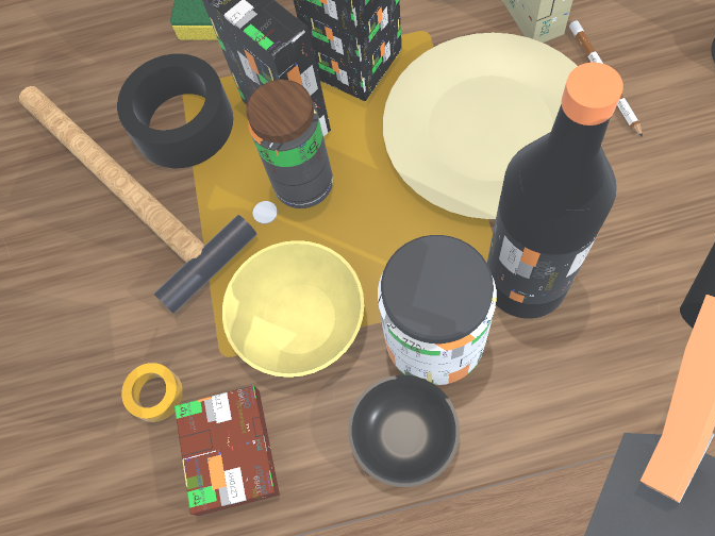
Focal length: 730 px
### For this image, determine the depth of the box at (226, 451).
approximately 62.3 cm

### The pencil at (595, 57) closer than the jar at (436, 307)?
nope

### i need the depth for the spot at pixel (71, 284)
approximately 72.3 cm

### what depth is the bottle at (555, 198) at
approximately 47.8 cm

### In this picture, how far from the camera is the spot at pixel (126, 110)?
approximately 73.6 cm

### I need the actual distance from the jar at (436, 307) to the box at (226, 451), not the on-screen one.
approximately 22.9 cm

